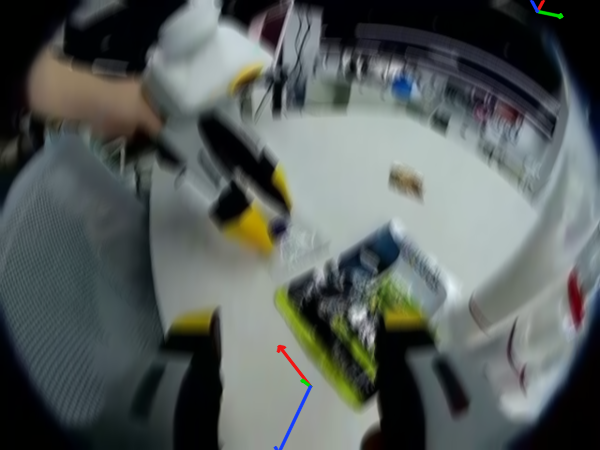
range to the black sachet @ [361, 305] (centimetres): 14.7
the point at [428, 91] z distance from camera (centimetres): 297.8
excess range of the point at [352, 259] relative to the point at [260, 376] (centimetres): 7.3
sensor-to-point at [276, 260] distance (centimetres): 18.0
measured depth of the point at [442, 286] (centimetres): 15.8
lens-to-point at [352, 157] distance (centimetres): 34.0
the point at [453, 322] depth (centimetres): 12.9
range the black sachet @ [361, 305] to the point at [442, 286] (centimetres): 10.0
